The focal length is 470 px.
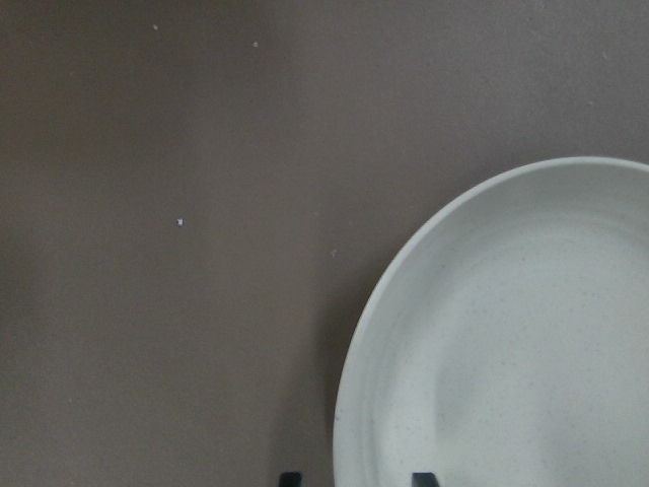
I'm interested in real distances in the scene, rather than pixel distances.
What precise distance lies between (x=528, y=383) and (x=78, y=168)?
19.1 centimetres

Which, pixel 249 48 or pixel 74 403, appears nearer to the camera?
pixel 74 403

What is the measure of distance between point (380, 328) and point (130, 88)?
130 mm

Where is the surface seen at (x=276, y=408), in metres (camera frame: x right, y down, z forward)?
(-0.018, 0.060, 0.175)

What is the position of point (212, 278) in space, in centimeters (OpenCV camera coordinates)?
(-4.2, 1.2, 17.7)

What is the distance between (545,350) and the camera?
0.618 ft

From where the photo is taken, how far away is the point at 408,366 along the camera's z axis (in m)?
0.18

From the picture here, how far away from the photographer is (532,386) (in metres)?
0.19

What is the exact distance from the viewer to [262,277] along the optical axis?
179 millimetres

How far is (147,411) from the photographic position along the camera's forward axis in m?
0.17

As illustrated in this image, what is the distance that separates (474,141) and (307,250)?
83mm

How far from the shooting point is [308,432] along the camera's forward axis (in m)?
0.18

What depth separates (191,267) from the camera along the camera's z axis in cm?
17.7

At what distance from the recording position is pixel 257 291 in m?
0.18

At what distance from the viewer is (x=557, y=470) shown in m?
0.18

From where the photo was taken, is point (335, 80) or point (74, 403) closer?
point (74, 403)

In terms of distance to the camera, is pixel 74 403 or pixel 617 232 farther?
pixel 617 232

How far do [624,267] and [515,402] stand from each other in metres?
0.07

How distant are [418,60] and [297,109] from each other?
0.06m

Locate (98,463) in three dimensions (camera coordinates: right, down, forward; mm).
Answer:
(-80, 76, 166)

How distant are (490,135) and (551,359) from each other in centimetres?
9.5
